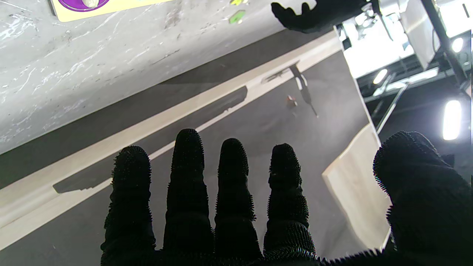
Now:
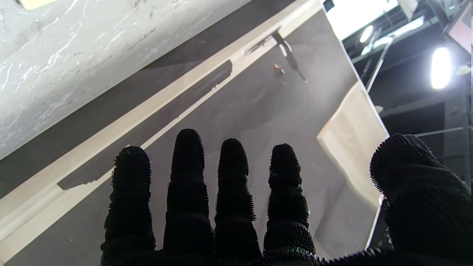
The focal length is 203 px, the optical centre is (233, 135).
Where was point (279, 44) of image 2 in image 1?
[296, 77]
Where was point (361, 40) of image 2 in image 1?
[374, 81]
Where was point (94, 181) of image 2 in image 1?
[90, 188]
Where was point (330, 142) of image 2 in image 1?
[335, 181]
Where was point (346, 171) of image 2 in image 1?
[348, 214]
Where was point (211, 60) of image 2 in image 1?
[227, 83]
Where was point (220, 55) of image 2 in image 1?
[236, 80]
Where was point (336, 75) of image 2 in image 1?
[348, 114]
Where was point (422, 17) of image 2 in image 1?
[436, 68]
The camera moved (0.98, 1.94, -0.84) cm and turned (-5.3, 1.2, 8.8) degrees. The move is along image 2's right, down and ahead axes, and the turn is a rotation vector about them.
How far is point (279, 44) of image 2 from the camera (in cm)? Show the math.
Match in image 1: (296, 77)
Lens distortion: small
With the camera's turn undone = (296, 77) rotated by (5.3, -1.2, -8.8) degrees = (282, 48)
Shift in y = 48 - 44 = 4 px, too small to triangulate
Estimated depth ≈ 85.1 cm
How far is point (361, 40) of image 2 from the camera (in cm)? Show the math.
Match in image 1: (374, 81)
Lens distortion: small
With the camera's turn undone = (374, 81) rotated by (5.3, -1.2, -8.8) degrees = (361, 40)
Shift in x = 361 - 361 = 0 px, too small to triangulate
Estimated depth ≈ 343.2 cm
